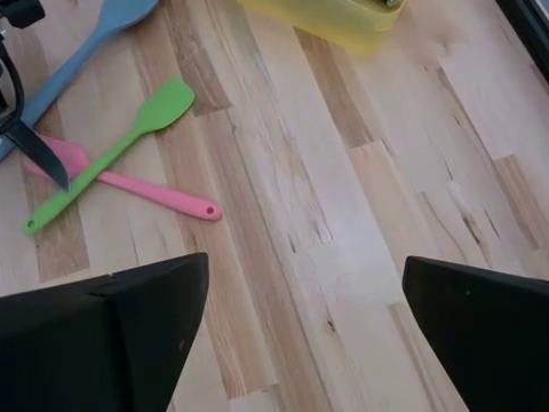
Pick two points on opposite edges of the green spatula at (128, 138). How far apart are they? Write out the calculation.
Physical size ~ 20.8 cm
Opposite edges: (25, 232), (188, 86)
Size in pixels = sqrt((188 - 25)**2 + (232 - 86)**2) = 219 px
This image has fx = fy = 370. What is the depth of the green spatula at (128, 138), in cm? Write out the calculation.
Distance = focal length * physical size / size in pixels = 370 * 20.8 / 219 = 35.1 cm
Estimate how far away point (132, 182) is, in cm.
35.1
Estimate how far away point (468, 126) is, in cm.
37.0
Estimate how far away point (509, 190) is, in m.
0.351
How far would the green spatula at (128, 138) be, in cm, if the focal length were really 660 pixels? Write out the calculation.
Distance = focal length * physical size / size in pixels = 660 * 20.8 / 219 = 62.7 cm
